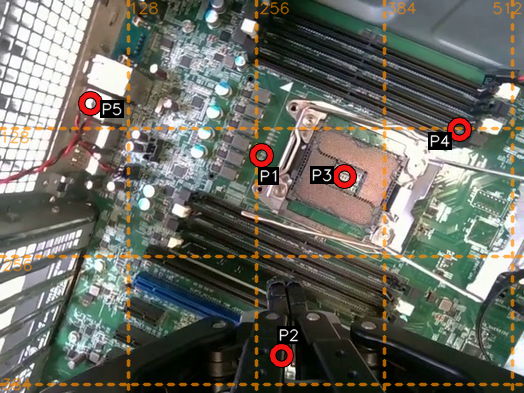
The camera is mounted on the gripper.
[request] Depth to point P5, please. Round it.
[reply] 18 cm.
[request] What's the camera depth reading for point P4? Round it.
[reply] 19 cm.
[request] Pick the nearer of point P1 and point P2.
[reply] Point P2.
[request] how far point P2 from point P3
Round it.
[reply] 14 cm.
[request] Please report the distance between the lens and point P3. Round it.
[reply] 20 cm.
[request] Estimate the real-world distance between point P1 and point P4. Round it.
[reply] 12 cm.
